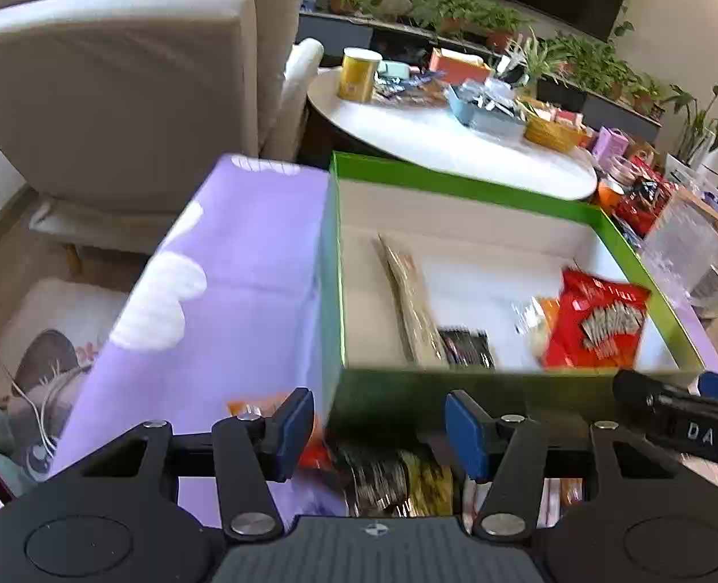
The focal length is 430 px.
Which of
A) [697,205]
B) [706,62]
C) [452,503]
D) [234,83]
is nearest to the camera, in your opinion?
[452,503]

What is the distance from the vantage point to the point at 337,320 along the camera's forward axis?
0.214m

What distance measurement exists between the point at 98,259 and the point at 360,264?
90.1 cm

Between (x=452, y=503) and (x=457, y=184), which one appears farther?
(x=457, y=184)

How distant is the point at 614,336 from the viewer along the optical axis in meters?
0.251

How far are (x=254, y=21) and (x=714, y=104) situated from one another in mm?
3357

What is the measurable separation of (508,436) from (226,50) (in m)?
0.489

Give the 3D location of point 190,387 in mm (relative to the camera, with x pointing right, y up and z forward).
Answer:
(-99, -55, 233)

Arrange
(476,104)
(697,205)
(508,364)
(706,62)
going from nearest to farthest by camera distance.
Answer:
(508,364)
(697,205)
(476,104)
(706,62)

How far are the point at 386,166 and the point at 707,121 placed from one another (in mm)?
3256

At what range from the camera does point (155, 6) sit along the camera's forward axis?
36.9 cm

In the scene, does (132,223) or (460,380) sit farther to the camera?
(132,223)

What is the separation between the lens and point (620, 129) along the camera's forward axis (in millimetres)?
2249

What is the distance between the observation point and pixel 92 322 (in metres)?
0.819

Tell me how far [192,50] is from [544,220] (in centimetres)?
43.2

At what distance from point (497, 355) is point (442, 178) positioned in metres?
0.155

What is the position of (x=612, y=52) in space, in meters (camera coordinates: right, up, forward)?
(1.572, 1.525, 2.041)

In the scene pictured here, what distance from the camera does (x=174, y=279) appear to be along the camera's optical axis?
0.288 m

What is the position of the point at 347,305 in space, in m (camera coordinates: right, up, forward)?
(-0.008, -0.010, 0.305)

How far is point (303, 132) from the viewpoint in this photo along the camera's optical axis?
2.885 ft

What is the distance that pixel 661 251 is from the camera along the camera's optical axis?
0.381m

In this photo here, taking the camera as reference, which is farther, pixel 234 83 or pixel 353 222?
pixel 234 83

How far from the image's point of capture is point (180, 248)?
0.312 metres
